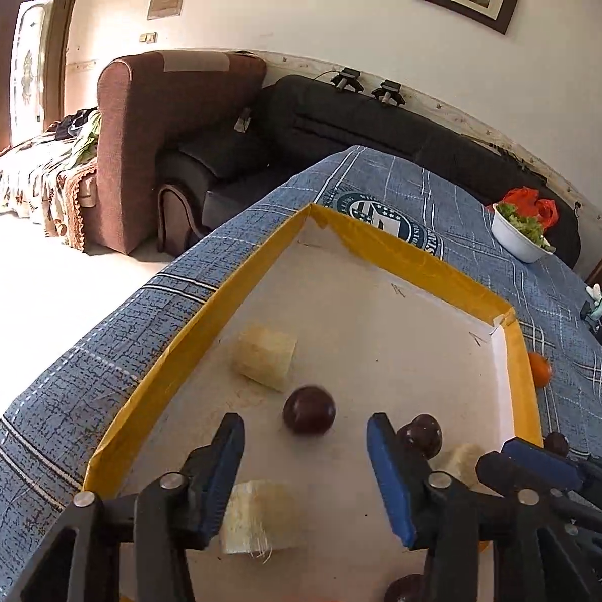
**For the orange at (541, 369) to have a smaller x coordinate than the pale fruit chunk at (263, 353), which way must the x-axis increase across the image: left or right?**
left

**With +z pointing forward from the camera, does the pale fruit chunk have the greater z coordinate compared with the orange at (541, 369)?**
no

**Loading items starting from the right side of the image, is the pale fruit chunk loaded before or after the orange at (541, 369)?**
after

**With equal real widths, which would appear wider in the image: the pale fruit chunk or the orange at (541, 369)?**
the pale fruit chunk

